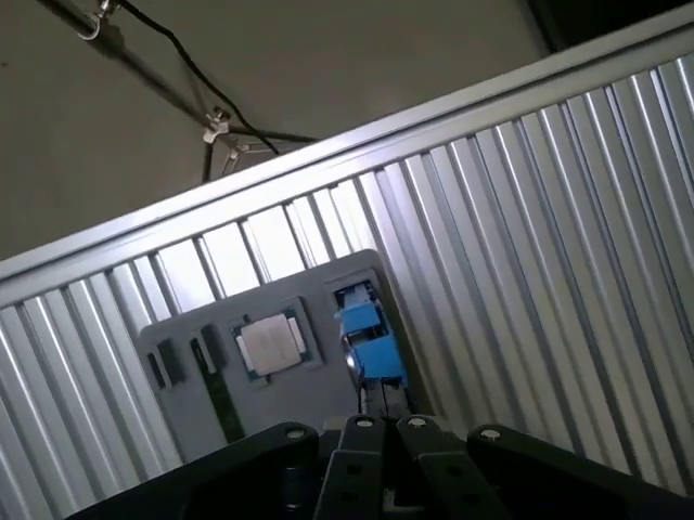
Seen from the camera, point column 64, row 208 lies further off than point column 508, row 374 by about 76.3 centimeters.
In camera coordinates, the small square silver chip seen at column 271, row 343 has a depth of 33.1 centimeters.
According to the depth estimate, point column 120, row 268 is 34.8 centimeters from the camera.
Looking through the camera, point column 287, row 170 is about 34.6 centimeters away.
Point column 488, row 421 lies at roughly 35.8 centimeters from the camera.
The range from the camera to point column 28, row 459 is 35.5 centimeters.
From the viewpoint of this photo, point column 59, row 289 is 34.9 centimeters away.
